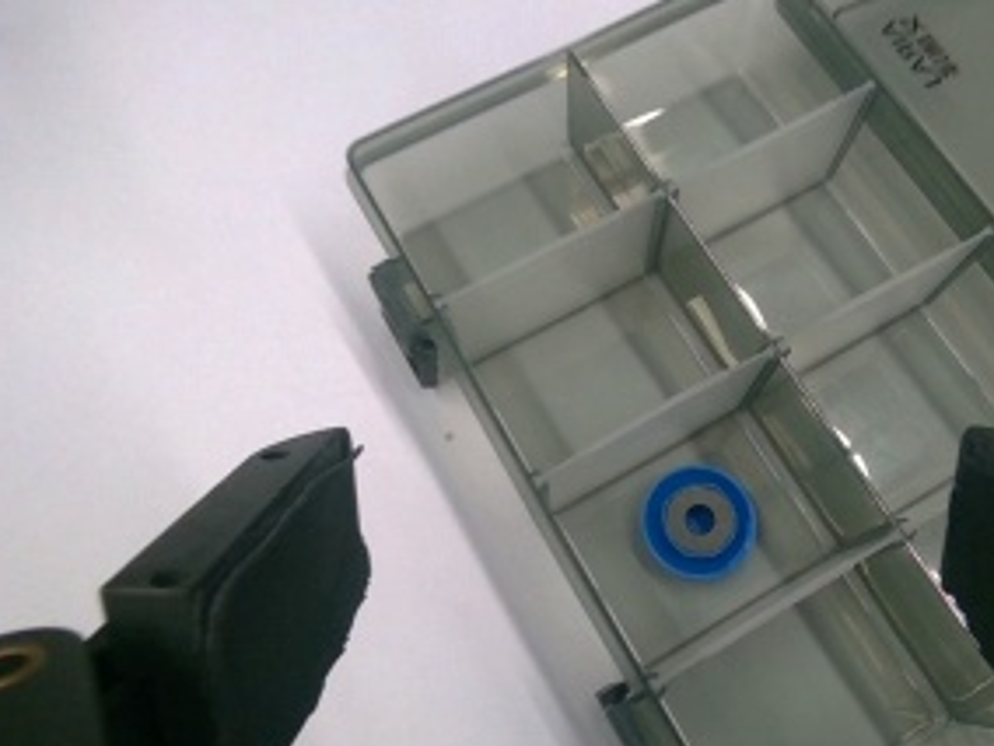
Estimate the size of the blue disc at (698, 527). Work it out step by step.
Physical span: about 2.9 cm
Edge pixels: (698, 467), (698, 579)
Apparent span = 579 - 467 = 112 px
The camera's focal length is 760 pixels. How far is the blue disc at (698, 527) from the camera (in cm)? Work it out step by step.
Distance from the camera = focal length * physical span / apparent span = 760 * 2.9 / 112 = 19.7 cm
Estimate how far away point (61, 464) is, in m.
0.21
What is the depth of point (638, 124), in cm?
23.8
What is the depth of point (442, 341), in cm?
17.8
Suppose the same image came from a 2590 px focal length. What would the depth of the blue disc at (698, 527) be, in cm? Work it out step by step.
Distance from the camera = focal length * physical span / apparent span = 2590 * 2.9 / 112 = 67.1 cm
